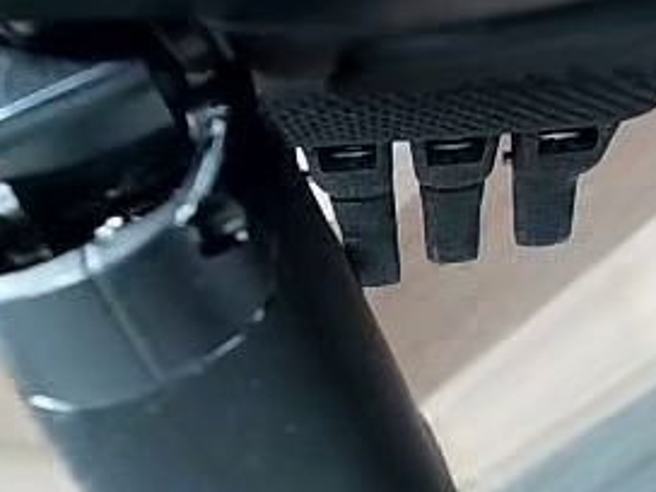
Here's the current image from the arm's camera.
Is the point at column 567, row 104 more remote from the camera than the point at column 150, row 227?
yes

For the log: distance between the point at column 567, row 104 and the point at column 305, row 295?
roughly 3.6 cm

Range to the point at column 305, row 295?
roughly 6.5 cm

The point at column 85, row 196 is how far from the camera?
roughly 6.3 cm

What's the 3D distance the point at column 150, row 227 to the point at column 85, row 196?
roughly 0.9 cm

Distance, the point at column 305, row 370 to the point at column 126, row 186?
roughly 2.2 cm

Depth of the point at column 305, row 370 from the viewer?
roughly 6.5 cm

